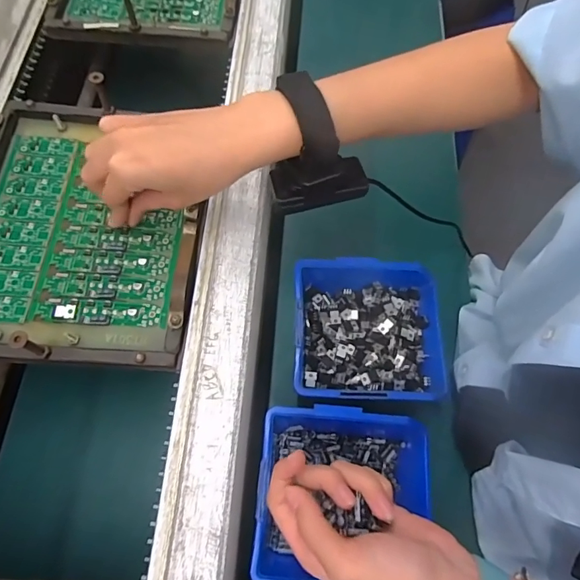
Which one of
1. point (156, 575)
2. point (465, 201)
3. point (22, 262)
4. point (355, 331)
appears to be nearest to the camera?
point (156, 575)

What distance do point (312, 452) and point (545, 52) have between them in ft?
1.11

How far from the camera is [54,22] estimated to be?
1.381 feet

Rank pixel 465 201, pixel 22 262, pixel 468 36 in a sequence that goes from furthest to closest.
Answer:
pixel 465 201, pixel 22 262, pixel 468 36

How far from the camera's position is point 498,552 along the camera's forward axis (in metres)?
0.36

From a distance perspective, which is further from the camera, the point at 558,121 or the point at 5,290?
the point at 5,290

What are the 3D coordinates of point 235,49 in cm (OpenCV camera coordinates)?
(-5.2, -22.8, 42.3)

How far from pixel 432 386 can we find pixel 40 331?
0.32 meters

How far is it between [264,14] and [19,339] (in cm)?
37.3

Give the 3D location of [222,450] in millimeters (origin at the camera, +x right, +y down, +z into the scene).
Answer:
(-43, 103, 287)

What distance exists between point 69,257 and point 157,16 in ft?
0.89

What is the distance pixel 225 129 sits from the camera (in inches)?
11.33

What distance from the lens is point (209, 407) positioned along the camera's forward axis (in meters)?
0.30

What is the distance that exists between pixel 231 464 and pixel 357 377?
0.16 meters

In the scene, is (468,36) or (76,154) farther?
(76,154)

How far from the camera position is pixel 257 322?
0.32 m

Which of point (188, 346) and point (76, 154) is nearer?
point (188, 346)

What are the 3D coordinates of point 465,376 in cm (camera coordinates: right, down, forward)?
(14.9, 7.4, 37.9)

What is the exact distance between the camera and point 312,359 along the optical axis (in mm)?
407

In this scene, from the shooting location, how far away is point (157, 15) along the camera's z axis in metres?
0.44

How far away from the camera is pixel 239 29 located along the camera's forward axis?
17.27 inches

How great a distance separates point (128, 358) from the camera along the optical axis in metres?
0.31

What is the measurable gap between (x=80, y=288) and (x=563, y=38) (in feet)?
1.17
